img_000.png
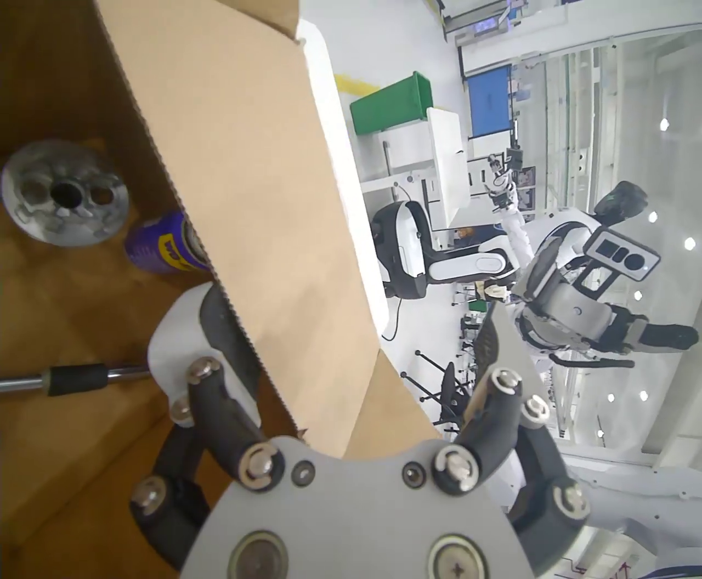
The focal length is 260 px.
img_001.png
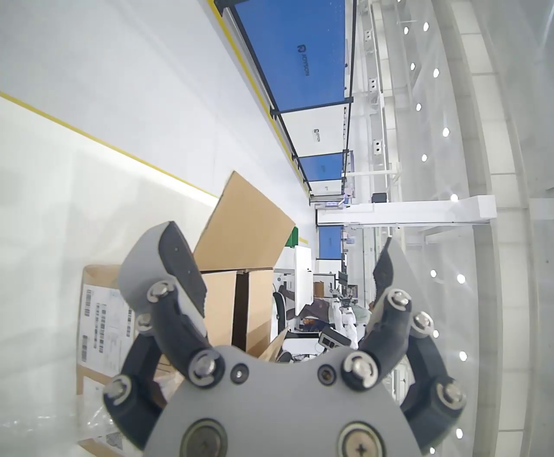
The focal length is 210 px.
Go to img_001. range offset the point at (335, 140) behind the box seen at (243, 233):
333 centimetres
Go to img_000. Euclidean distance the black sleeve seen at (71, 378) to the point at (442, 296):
390 centimetres
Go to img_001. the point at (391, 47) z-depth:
597 centimetres
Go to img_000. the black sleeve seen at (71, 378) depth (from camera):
16 centimetres
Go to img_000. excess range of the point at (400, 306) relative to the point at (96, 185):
230 centimetres
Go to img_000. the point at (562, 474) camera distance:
7 centimetres
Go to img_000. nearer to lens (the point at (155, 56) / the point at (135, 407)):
The point at (155, 56)
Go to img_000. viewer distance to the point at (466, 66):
543 centimetres
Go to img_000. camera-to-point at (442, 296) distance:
380 centimetres
